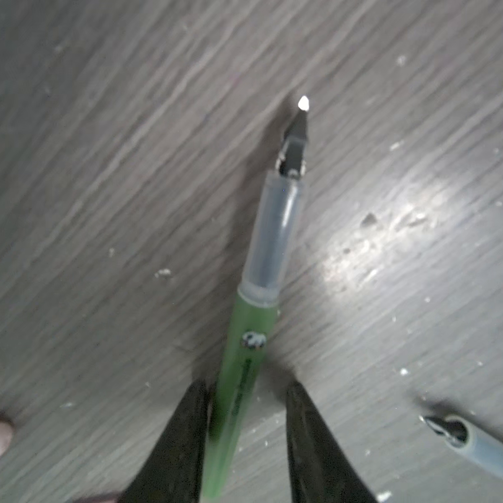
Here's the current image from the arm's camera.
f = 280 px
Question: Which should a helper touch first if told to work through the objects from left to right in this photo, the orange-brown pen seen at x=469, y=441 or the pale green pen seen at x=253, y=317?
Answer: the pale green pen

Question: Would a gripper moving from the pale green pen seen at x=253, y=317 to the orange-brown pen seen at x=469, y=441 need to go leftward in the frame?
Answer: no

